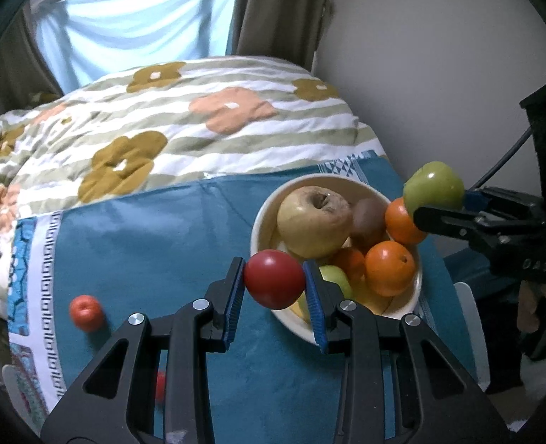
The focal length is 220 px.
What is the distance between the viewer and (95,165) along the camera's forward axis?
462mm

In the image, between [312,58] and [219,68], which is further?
[312,58]

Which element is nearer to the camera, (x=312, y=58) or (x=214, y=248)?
(x=214, y=248)

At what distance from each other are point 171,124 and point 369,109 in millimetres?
834

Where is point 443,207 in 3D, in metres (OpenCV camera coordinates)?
(0.109, -0.007, 0.108)

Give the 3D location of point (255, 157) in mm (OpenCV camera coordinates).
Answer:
(-47, -172, 563)

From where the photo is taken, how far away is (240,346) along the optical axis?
175 millimetres

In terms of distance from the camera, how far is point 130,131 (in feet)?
1.717

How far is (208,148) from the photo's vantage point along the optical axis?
556 millimetres

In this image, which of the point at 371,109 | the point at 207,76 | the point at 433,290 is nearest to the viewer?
the point at 433,290

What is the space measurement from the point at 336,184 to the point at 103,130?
0.759 metres

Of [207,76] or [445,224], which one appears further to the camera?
[207,76]

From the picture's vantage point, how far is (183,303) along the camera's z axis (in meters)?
0.186

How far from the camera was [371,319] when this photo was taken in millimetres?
67

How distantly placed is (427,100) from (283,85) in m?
0.580

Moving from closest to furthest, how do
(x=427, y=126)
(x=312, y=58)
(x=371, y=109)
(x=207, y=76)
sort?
(x=427, y=126) < (x=207, y=76) < (x=371, y=109) < (x=312, y=58)

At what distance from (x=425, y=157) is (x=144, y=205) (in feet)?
2.870

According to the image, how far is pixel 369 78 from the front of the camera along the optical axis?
763mm

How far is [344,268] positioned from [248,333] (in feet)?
0.351

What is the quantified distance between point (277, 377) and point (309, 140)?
0.598 metres

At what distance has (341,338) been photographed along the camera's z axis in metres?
0.064

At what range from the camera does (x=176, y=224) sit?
0.226 metres

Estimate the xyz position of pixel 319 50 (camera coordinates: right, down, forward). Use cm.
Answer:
(27.6, -100.8, 97.6)
